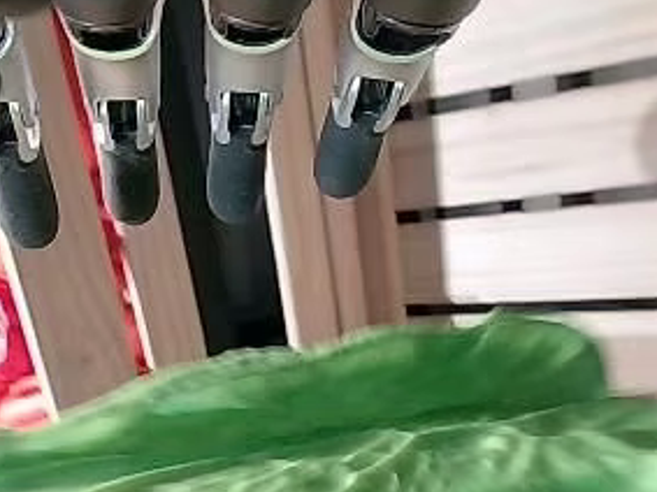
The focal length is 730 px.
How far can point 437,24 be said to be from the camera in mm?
149

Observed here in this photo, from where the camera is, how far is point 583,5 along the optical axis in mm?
534

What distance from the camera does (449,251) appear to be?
1.962 feet

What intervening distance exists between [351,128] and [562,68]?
0.395 meters

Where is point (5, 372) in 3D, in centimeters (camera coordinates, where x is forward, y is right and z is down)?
(50.4, -23.5, 8.8)

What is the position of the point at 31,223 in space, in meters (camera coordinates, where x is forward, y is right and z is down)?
(0.167, -0.069, -0.006)

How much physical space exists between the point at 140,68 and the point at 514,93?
1.425ft

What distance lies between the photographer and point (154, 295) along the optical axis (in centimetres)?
45.1

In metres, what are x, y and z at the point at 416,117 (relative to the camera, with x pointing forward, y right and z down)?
(0.588, 0.058, -0.089)

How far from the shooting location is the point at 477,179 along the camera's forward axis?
578 mm

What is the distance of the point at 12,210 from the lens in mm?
163

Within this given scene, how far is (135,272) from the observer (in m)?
0.439

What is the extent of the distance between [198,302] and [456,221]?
0.212 meters

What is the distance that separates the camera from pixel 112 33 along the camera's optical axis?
0.142 meters

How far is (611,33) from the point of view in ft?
1.742

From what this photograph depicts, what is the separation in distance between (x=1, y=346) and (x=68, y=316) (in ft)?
0.470
